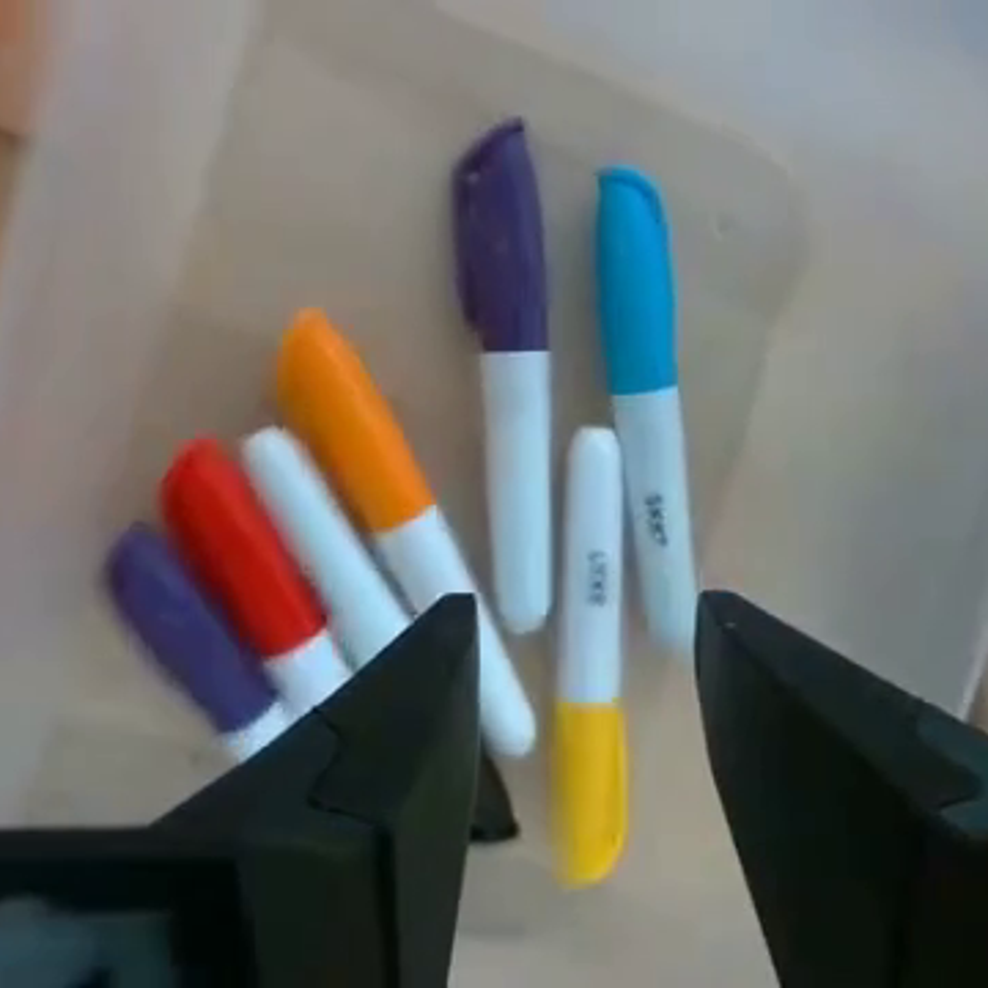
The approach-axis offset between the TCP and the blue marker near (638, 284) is 6 centimeters.
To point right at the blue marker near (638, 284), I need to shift 1 centimeter right and 3 centimeters up.
